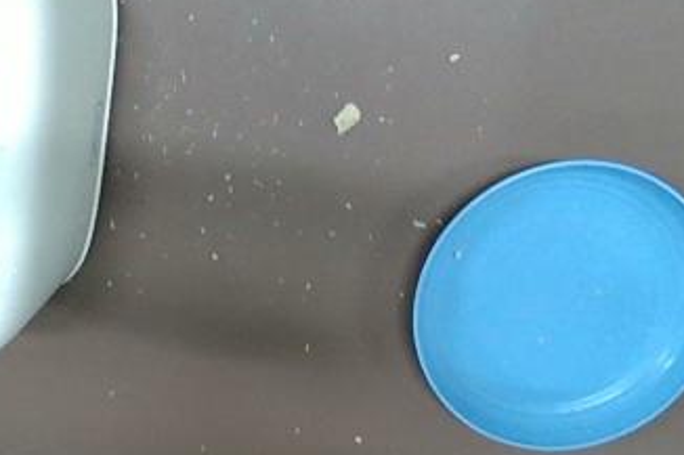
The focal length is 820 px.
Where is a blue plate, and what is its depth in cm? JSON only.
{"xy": [565, 307], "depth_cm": 53.7}
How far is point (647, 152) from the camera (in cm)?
51.2
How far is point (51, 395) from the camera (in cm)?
56.6
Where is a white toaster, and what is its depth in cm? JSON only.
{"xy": [32, 55], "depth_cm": 34.9}
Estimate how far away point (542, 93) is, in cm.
50.3
